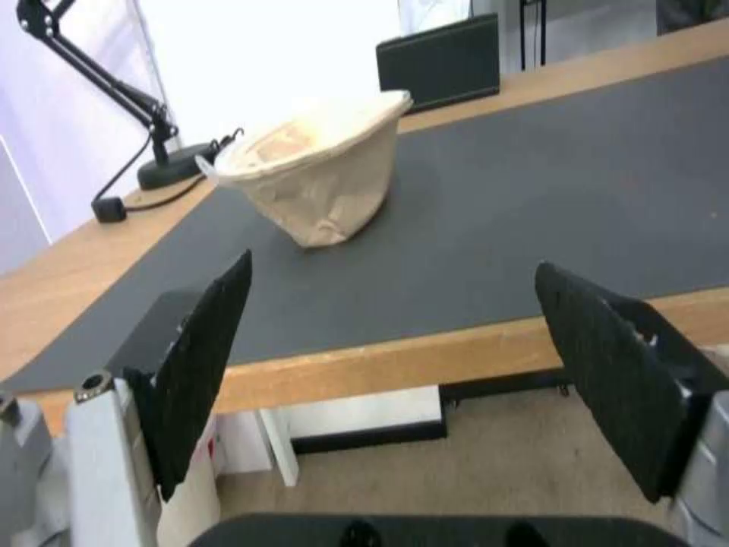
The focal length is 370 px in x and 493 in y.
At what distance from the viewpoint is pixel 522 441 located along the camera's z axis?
1073 millimetres

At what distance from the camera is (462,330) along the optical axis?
0.655ft

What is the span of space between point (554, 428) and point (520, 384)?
149 mm

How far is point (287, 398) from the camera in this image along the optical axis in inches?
8.88

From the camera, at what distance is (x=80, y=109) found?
814 millimetres

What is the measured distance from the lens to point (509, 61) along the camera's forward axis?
2.478 m

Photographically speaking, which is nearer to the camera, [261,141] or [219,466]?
[261,141]

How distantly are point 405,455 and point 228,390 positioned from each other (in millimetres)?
990

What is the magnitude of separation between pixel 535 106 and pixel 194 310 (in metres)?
0.510

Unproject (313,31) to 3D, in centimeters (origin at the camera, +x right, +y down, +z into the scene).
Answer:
(-10.1, -37.4, 75.4)

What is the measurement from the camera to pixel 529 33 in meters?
2.367

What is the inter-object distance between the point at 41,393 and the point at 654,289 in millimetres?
372

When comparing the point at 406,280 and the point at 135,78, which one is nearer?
the point at 406,280

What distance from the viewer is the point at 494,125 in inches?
18.30

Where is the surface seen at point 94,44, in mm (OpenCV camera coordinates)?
(-558, -361, 764)

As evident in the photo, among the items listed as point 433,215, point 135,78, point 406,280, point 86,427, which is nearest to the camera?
point 86,427

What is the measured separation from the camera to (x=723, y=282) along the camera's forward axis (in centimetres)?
18.0

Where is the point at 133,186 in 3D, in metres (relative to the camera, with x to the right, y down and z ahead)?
(-0.525, -0.153, 0.843)

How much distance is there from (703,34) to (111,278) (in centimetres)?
89.2

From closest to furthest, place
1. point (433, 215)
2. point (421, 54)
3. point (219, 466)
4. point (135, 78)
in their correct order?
point (433, 215), point (421, 54), point (135, 78), point (219, 466)

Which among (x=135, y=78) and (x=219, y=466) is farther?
(x=219, y=466)

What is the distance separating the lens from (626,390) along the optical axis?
86mm

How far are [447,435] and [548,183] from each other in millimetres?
946
